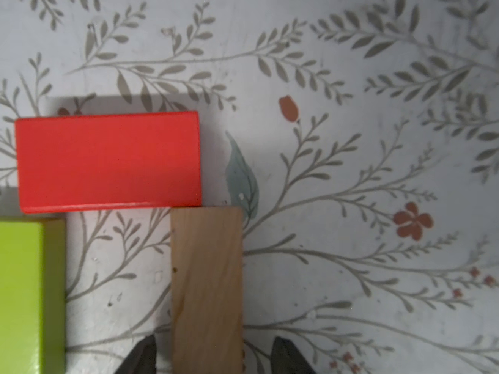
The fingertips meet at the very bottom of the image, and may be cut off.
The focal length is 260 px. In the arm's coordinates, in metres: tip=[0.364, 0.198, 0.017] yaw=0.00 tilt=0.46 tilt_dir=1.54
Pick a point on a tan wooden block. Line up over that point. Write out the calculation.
Tan wooden block: at (207, 320)
Going straight down, the gripper lands at: (219, 353)
Error right in the picture ≈ -0.004 m
Error up in the picture ≈ 0.015 m
Picture right, in the arm's axes = (cos(yaw), sin(yaw)) = (cos(0.00), sin(0.00)) = (1.000, 0.000)
Picture up, in the arm's axes = (-sin(yaw), cos(yaw)) = (0.000, 1.000)
Move = error right * picture right + error up * picture up = -0.004 * (1.000, 0.000) + 0.015 * (0.000, 1.000) = (-0.004, 0.015) m
New position = tip + move = (0.364, 0.198) + (-0.004, 0.015) = (0.360, 0.213) m
Length of the move = sqrt((-0.004)^2 + 0.015^2) = 0.016 m
Already lined up (within 0.02 m)? 0.016 < 0.02, so yes
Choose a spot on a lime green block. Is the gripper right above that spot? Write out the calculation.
Lime green block: at (2, 312)
Going straight down, the gripper lands at: (219, 353)
Error right in the picture ≈ -0.073 m
Error up in the picture ≈ 0.017 m
Picture right, in the arm's axes = (cos(yaw), sin(yaw)) = (cos(0.00), sin(0.00)) = (1.000, 0.000)
Picture up, in the arm's axes = (-sin(yaw), cos(yaw)) = (0.000, 1.000)
Move = error right * picture right + error up * picture up = -0.073 * (1.000, 0.000) + 0.017 * (0.000, 1.000) = (-0.073, 0.017) m
New position = tip + move = (0.364, 0.198) + (-0.073, 0.017) = (0.291, 0.215) m
Length of the move = sqrt((-0.073)^2 + 0.017^2) = 0.075 m
Lined up (within 0.02 m)? 0.075 >= 0.02, so no
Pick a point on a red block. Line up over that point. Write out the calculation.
Red block: at (108, 162)
Going straight down, the gripper lands at: (219, 353)
Error right in the picture ≈ -0.037 m
Error up in the picture ≈ 0.064 m
Picture right, in the arm's axes = (cos(yaw), sin(yaw)) = (cos(0.00), sin(0.00)) = (1.000, 0.000)
Picture up, in the arm's axes = (-sin(yaw), cos(yaw)) = (0.000, 1.000)
Move = error right * picture right + error up * picture up = -0.037 * (1.000, 0.000) + 0.064 * (0.000, 1.000) = (-0.037, 0.064) m
New position = tip + move = (0.364, 0.198) + (-0.037, 0.064) = (0.327, 0.262) m
Length of the move = sqrt((-0.037)^2 + 0.064^2) = 0.074 m
Already lined up (within 0.02 m)? 0.074 >= 0.02, so no
